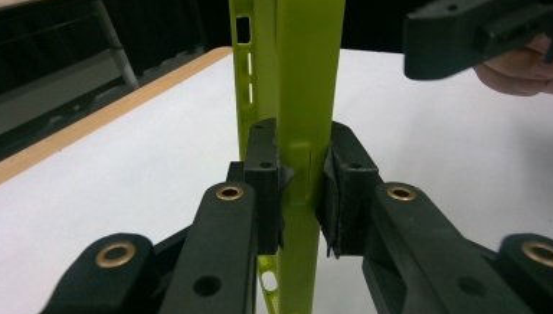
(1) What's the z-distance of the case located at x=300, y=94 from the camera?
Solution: about 8.0 centimeters
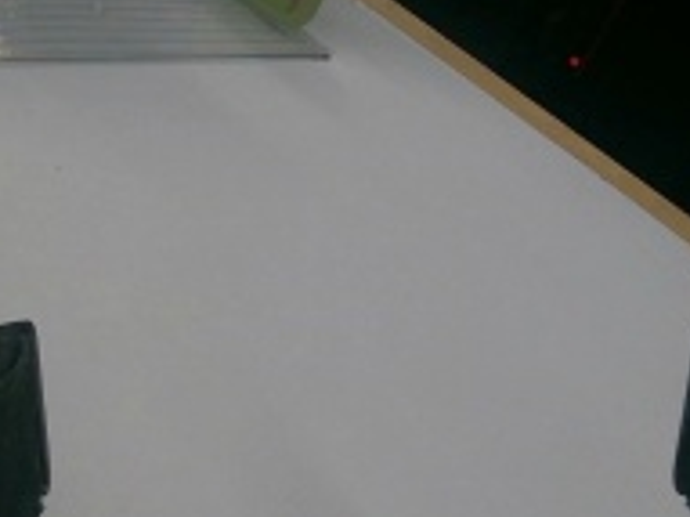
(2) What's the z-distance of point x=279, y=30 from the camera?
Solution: about 44.4 centimeters
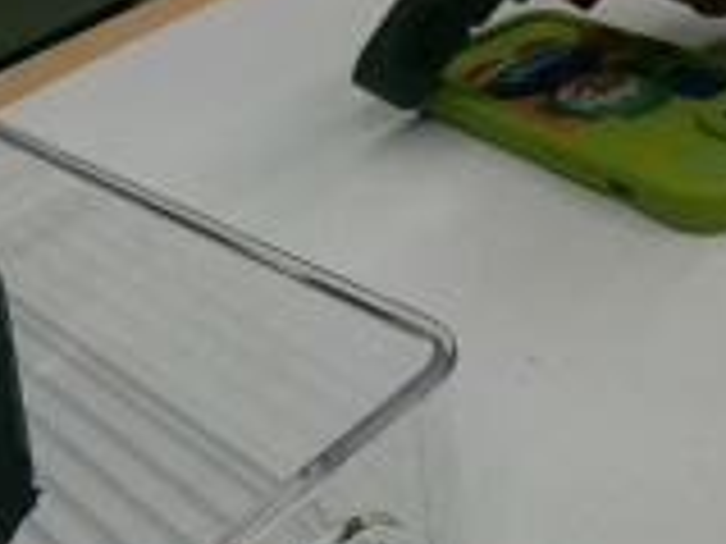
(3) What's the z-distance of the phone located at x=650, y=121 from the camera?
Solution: about 31.9 centimeters
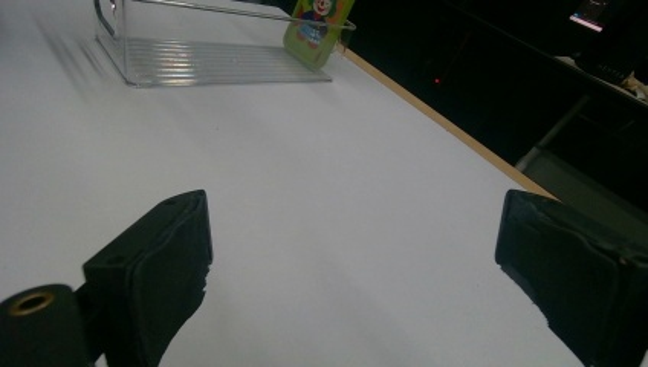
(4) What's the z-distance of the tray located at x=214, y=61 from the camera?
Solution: about 36.2 centimeters
